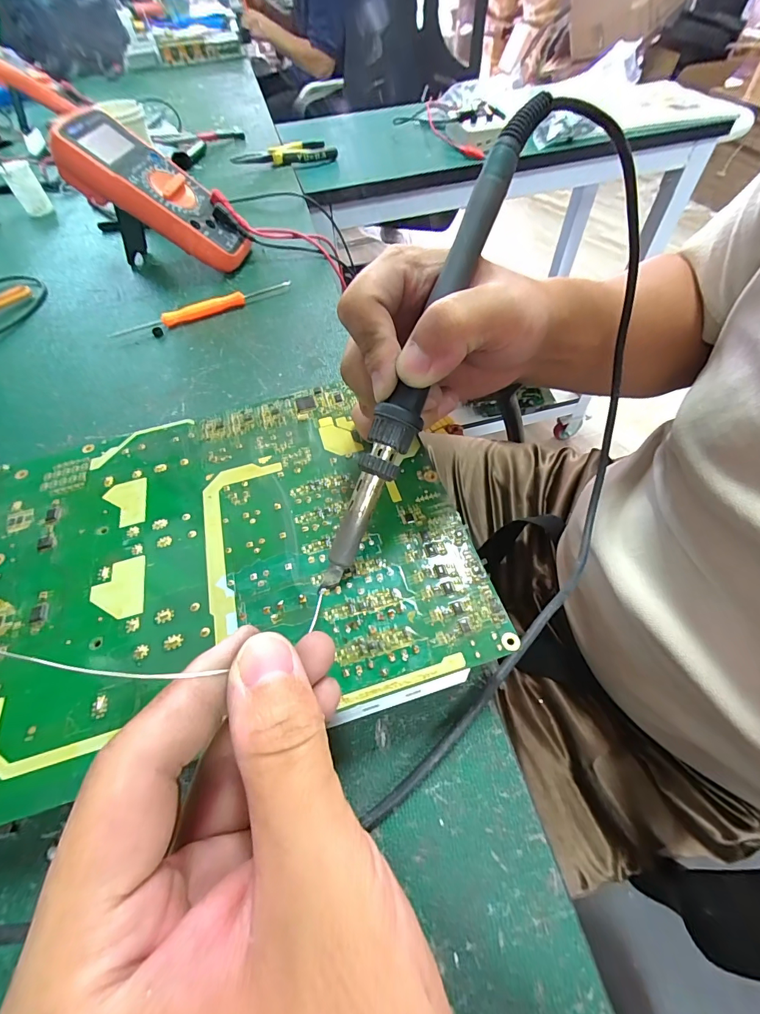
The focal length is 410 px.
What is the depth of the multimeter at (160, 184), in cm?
41.2
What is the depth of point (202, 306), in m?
0.387
